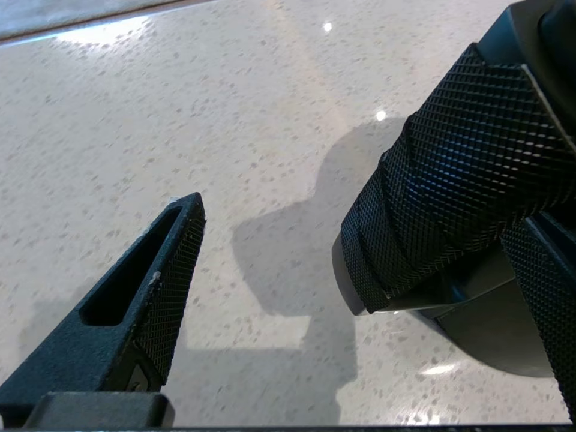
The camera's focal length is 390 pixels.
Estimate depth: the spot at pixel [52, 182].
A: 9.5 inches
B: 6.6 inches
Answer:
A
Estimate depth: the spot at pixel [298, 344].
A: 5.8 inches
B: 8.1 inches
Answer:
B
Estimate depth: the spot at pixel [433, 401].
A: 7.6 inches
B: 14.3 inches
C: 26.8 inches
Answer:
A
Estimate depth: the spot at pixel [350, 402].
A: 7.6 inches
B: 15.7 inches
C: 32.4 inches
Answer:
A
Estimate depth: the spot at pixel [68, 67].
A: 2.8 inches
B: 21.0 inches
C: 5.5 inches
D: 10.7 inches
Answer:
D
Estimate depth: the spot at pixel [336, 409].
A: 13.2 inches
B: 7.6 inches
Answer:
B
